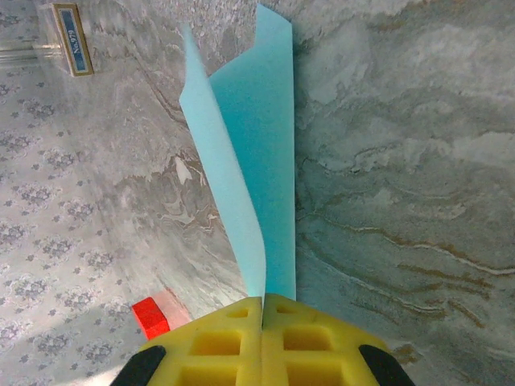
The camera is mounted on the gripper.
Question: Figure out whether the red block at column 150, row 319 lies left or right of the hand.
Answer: Looks like left.

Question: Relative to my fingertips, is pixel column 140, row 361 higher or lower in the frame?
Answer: In the frame, pixel column 140, row 361 appears lower than the fingertips.

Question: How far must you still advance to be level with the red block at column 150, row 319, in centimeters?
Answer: Around 24.1 centimeters to go.

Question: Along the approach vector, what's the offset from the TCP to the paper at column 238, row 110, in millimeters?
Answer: 52 millimeters or so.

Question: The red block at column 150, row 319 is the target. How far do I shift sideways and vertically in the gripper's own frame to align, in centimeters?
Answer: The gripper should go 14.6 centimeters to the left and 26.3 centimeters down.

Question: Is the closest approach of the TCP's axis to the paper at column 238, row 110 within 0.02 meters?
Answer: no

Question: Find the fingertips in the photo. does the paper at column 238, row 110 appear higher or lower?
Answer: The paper at column 238, row 110 is higher in the photo.

